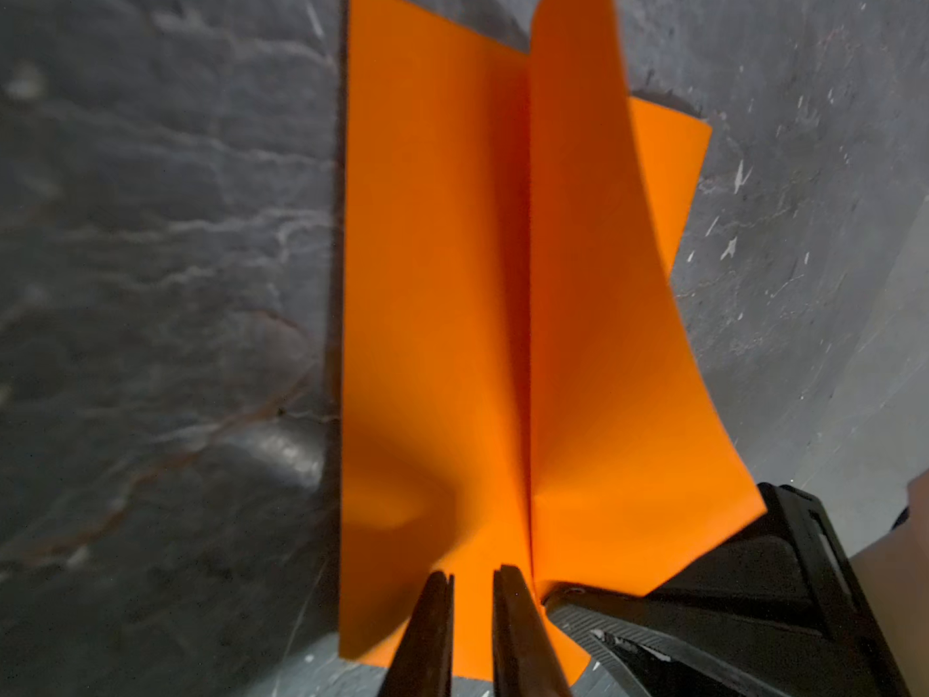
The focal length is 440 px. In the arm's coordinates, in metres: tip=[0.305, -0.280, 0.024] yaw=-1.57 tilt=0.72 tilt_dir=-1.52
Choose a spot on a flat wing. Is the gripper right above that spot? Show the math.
Flat wing: pixel (431, 280)
Spot straight below the gripper: (447, 576)
Offset right in the image ≈ -0.002 m
Offset up in the image ≈ 0.064 m
Image right, in the arm's axes = (cos(yaw), sin(yaw)) = (cos(-1.57), sin(-1.57)) = (0.001, -1.000)
Image up, in the arm's axes = (-sin(yaw), cos(yaw)) = (1.000, 0.001)
Move = offset right · image right + offset up · image up = -0.002 · (0.001, -1.000) + 0.064 · (1.000, 0.001) = (0.064, 0.002) m
Goal = tip + move = (0.305, -0.280) + (0.064, 0.002) = (0.369, -0.278) m
Length of the move = √(0.064² + 0.002²) = 0.064 m
Lined up (within 0.02 m)? 0.064 ≥ 0.02, so no
